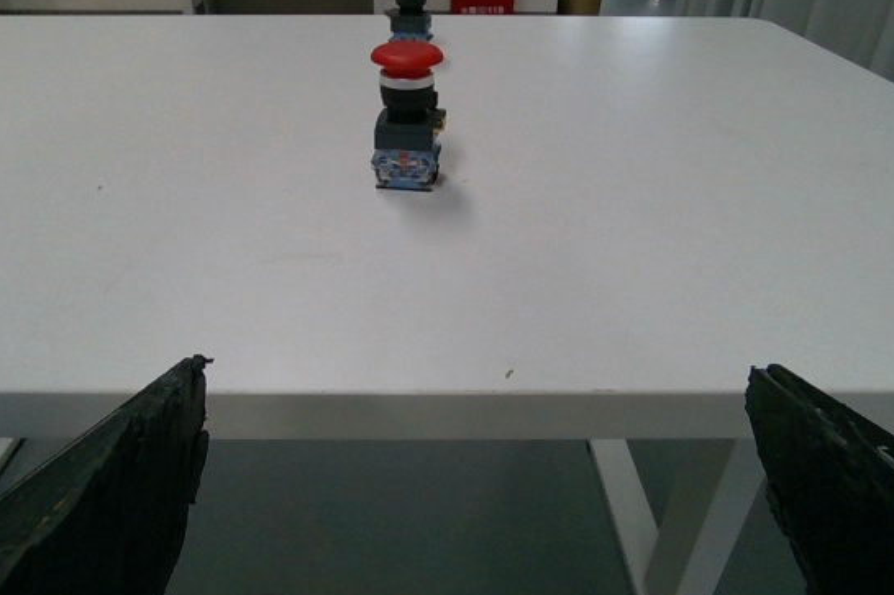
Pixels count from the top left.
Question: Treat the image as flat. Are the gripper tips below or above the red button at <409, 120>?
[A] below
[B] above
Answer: A

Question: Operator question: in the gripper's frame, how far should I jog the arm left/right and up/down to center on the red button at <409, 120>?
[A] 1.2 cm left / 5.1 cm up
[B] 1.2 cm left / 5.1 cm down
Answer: B

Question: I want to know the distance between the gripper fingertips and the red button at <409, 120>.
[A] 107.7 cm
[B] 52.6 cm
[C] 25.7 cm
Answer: C

